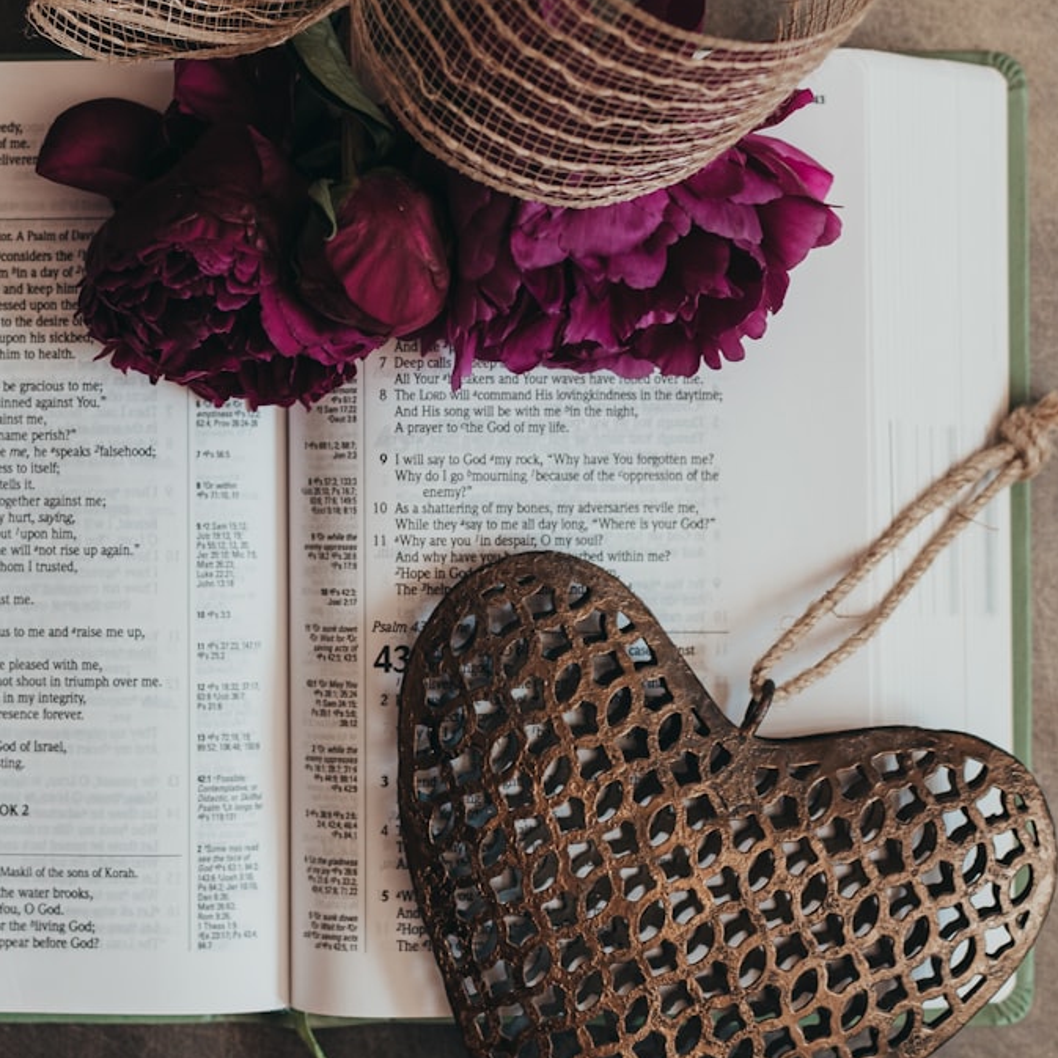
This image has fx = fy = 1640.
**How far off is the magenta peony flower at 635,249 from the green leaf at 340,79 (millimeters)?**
About 68 millimeters.

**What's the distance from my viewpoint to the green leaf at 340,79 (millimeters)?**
About 330 millimeters.

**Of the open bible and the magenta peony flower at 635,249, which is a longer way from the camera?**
The open bible.

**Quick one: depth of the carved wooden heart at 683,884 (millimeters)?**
About 356 millimeters.

